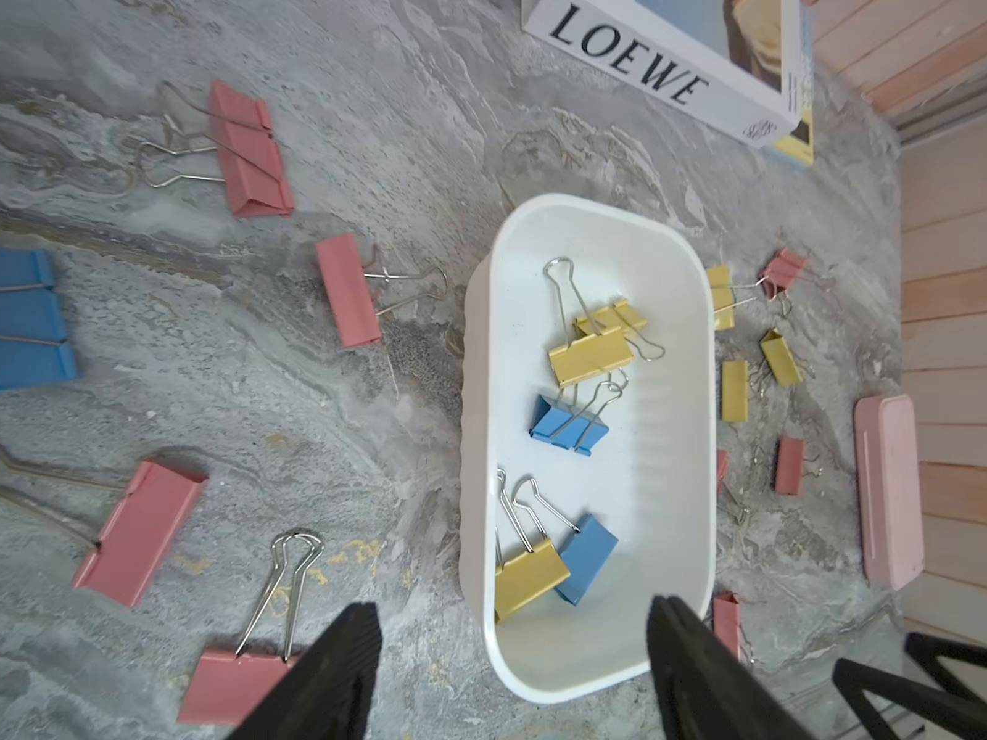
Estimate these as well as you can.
Does the blue clip @ x=590, y=557 lie within 10 cm of the gripper's fingertips in a direct line?
=> No.
Is the yellow clip @ x=528, y=576 outside the sphere of radius 9 cm centered on the gripper fingertips?
=> Yes.
